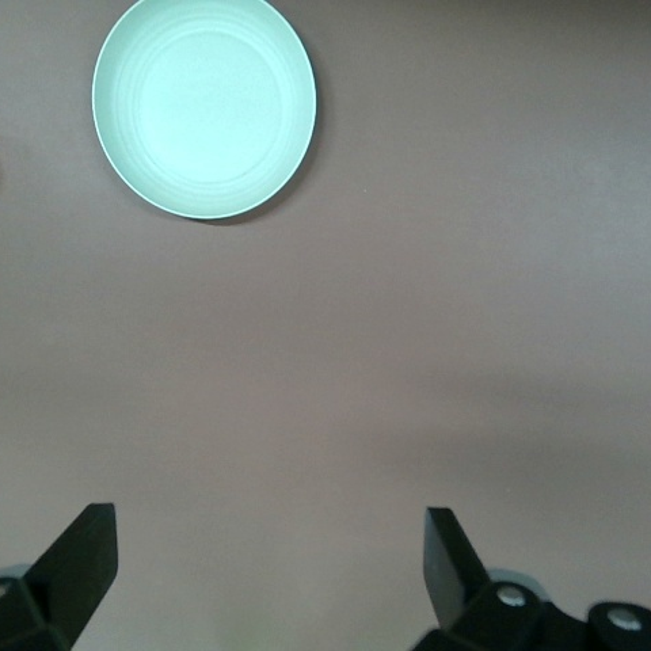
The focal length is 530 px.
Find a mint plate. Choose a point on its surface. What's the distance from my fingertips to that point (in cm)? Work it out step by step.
Where the fingertips would meet: pixel (275, 518), depth ~ 16.4 cm
Mint plate: pixel (205, 106), depth ~ 54.6 cm
Ahead = object depth - fingertip depth = 54.6 - 16.4 = 38.2 cm
Right of the fingertips ~ -9.8 cm
Down from the fingertips ~ -29.1 cm
Distance = sqrt(ahead**2 + right**2 + down**2) = sqrt(38.2**2 + (-9.8)**2 + (-29.1)**2) = 49.0 cm
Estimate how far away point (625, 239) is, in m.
0.557
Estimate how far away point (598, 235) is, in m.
0.558
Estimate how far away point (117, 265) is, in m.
0.584
